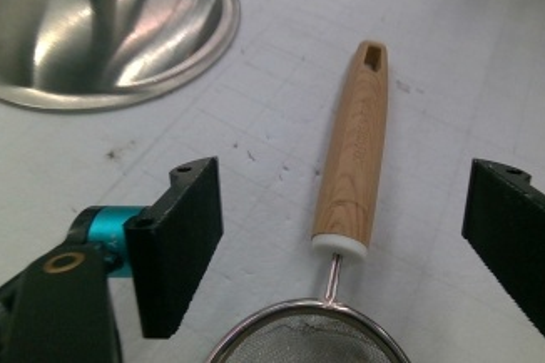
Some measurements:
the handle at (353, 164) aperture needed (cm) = 2.3
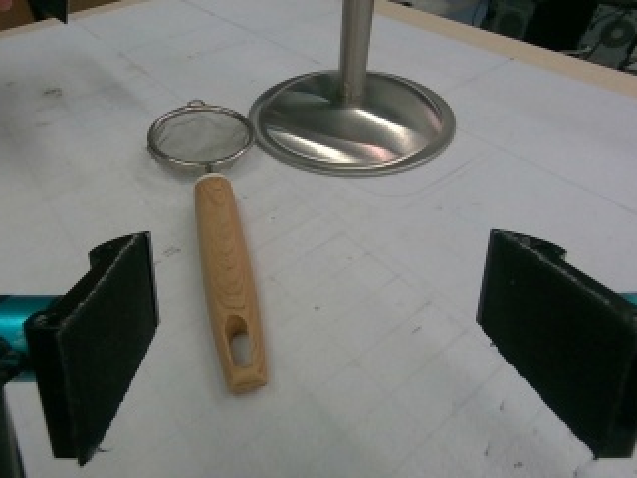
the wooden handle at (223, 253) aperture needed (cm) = 2.1
